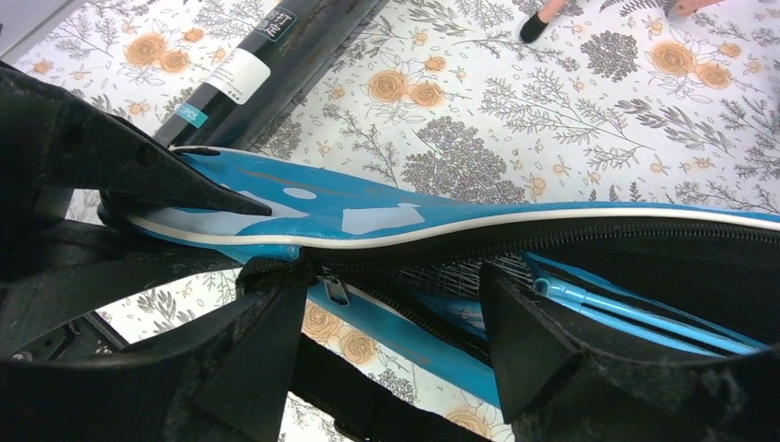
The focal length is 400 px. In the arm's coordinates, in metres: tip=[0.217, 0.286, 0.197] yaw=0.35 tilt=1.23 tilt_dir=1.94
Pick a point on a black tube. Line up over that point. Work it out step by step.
Black tube: at (234, 106)
Where the gripper would land: (391, 274)
Offset right in the picture: about -0.146 m
Offset up in the picture: about 0.180 m
Picture right, in the arm's axes = (cos(yaw), sin(yaw)) = (cos(0.35), sin(0.35)) = (0.939, 0.343)
Picture up, in the arm's axes = (-sin(yaw), cos(yaw)) = (-0.343, 0.939)
Move = offset right * picture right + offset up * picture up = -0.146 * (0.939, 0.343) + 0.180 * (-0.343, 0.939) = (-0.199, 0.119) m
New position = tip + move = (0.217, 0.286) + (-0.199, 0.119) = (0.018, 0.405) m
Distance to move = sqrt((-0.199)^2 + 0.119^2) = 0.232 m
Already lined up (within 0.02 m)? 0.232 >= 0.02, so no
